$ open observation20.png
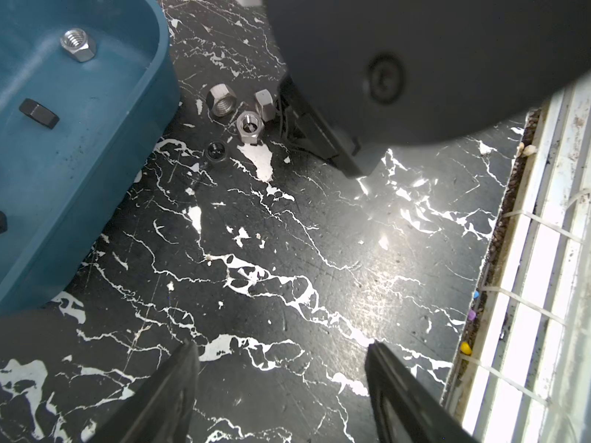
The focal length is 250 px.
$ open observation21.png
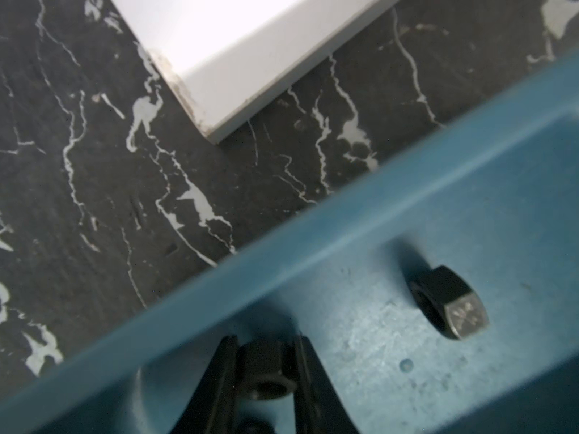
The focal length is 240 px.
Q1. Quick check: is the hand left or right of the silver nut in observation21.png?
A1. left

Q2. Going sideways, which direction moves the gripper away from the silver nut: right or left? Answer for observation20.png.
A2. right

